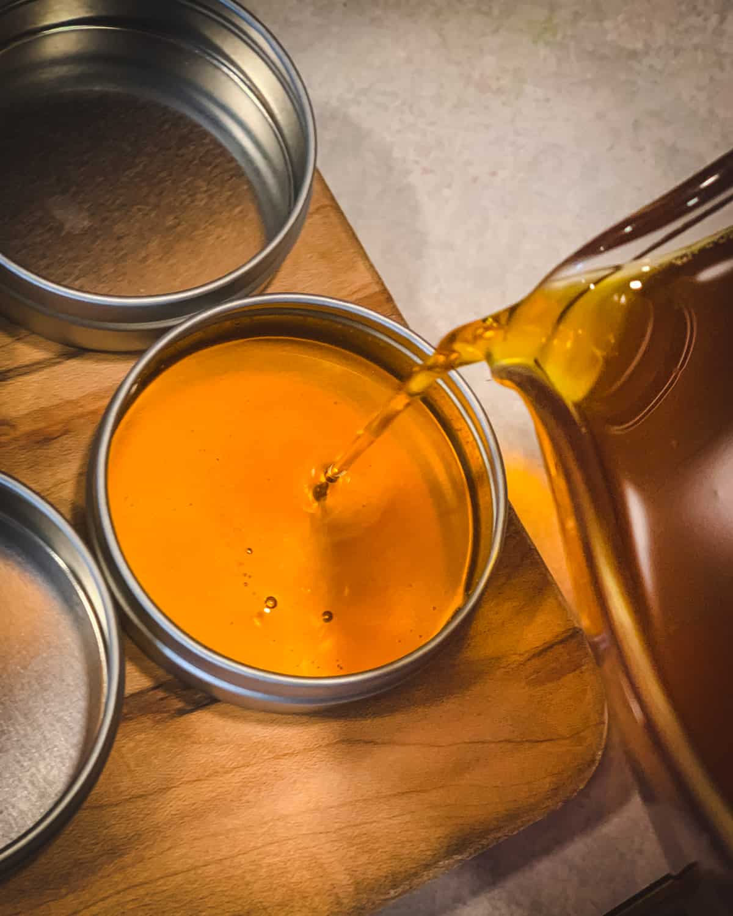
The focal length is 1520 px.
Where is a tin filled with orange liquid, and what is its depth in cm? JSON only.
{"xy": [260, 516], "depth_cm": 24.4}
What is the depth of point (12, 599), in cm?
23.2
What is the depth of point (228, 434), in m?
0.248
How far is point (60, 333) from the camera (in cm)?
23.2
